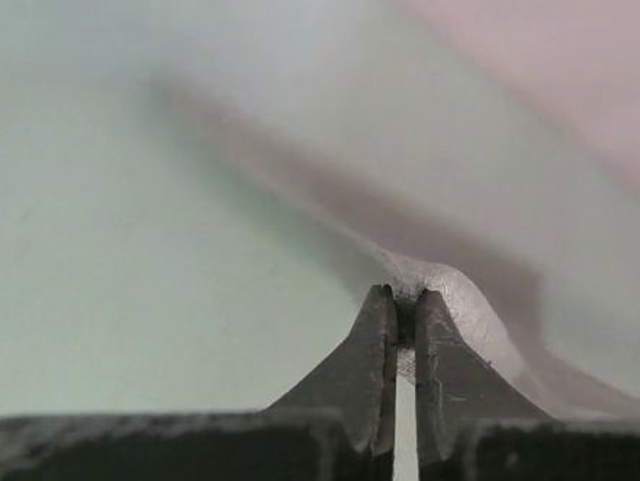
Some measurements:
Q1. quick q: the spot at (639, 164) under 400mm from the cam?
A: Yes B: No
A1. B

Q2. The spot at (170, 176) — depth?
A: 1169mm B: 533mm
A2. B

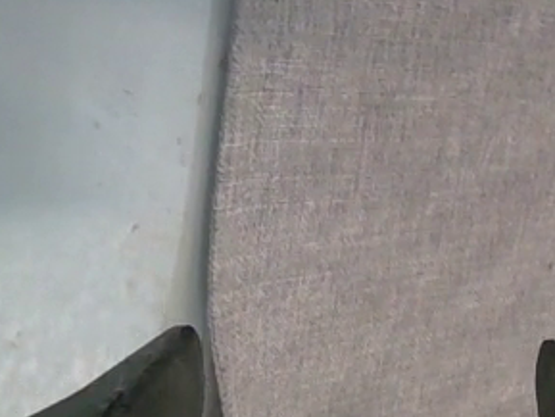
Q3. quick q: the spot at (365, 241) under 530mm from the cam?
A: Yes B: No
A3. A

Q4. The spot at (507, 375) — depth?
A: 526mm B: 2040mm C: 1036mm D: 267mm
A4. D

